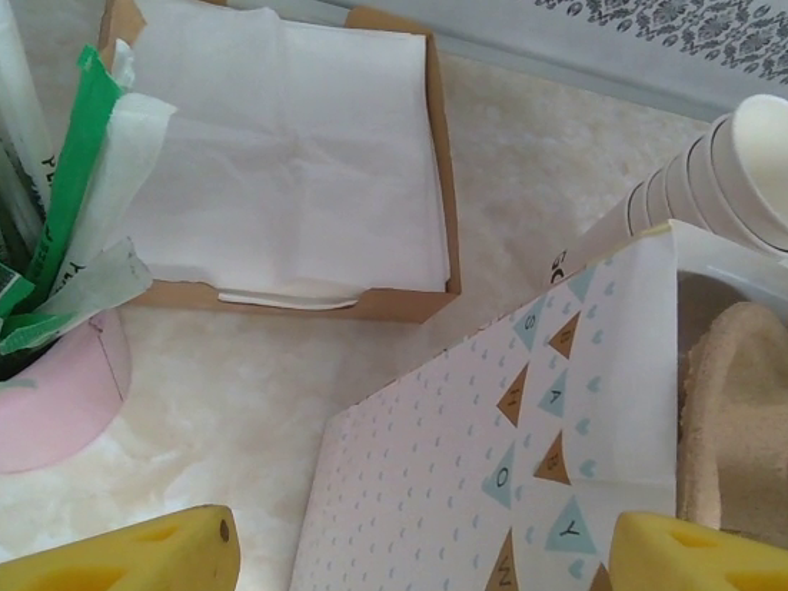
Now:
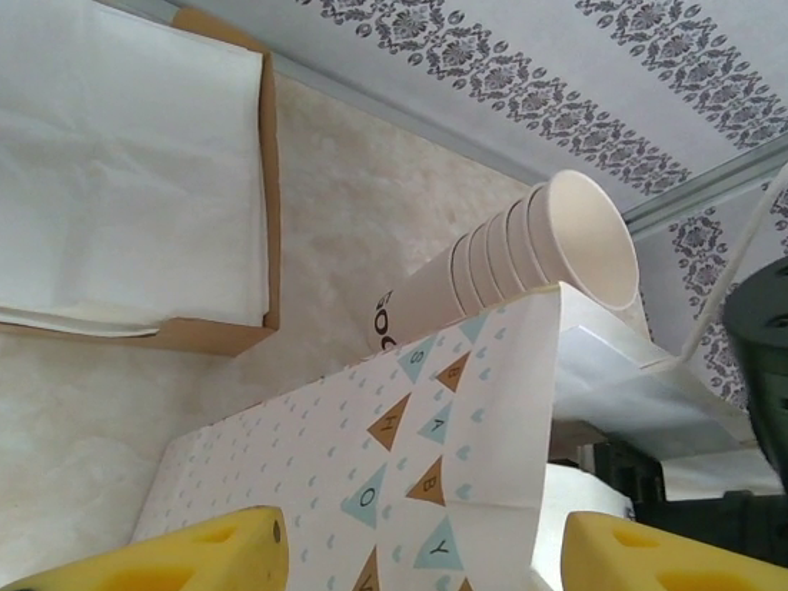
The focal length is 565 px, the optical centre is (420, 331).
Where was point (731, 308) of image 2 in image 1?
moved
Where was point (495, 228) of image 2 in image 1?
[674, 171]
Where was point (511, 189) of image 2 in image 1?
[690, 130]
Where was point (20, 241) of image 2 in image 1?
[247, 234]
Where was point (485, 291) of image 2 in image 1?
hidden
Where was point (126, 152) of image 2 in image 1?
[318, 147]
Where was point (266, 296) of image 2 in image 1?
[447, 264]
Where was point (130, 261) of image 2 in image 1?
[330, 242]
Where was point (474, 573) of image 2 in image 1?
moved
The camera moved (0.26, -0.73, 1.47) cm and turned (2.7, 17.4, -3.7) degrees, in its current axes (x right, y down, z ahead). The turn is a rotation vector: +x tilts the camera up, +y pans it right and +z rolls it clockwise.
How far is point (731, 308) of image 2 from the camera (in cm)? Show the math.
Match in image 1: it moved, so can't triangulate
Estimated depth ~ 14.3 cm
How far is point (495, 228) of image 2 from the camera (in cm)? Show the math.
Match in image 1: (674, 171)
Lens distortion: small
Corrected for the turn = (674, 171) rotated by (-2.7, -17.4, 3.7) degrees = (494, 221)
Shift in y = 221 - 228 = -7 px, too small to triangulate
Estimated depth ~ 33.6 cm
